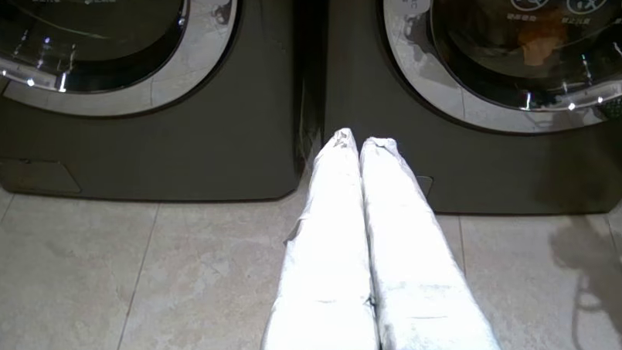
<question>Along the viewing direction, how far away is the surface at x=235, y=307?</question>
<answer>97.9 cm</answer>
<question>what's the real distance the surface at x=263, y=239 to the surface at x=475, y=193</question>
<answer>44.8 cm</answer>
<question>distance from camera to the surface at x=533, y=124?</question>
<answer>83.4 cm</answer>
